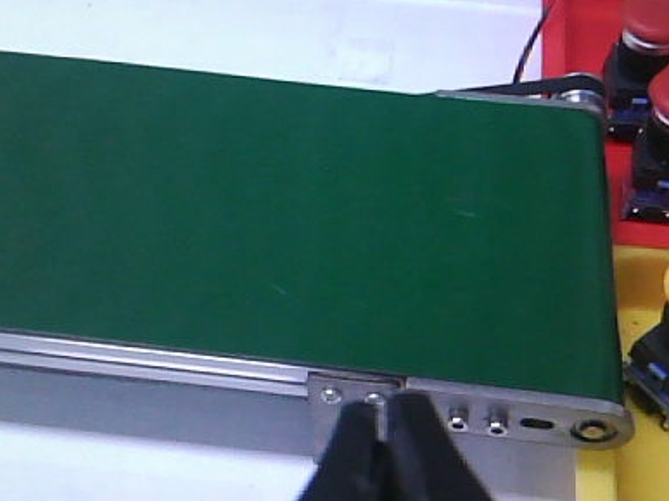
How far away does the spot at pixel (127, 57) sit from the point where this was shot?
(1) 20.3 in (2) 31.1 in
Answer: (1)
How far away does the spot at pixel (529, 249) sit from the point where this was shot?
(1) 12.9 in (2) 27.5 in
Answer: (1)
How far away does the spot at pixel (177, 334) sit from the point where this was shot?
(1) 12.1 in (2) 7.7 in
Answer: (1)
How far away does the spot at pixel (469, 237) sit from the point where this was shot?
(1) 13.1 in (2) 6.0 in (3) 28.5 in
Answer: (1)
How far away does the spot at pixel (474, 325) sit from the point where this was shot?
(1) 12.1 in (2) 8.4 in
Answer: (1)
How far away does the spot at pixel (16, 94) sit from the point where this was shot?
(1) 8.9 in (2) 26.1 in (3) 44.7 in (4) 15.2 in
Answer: (4)
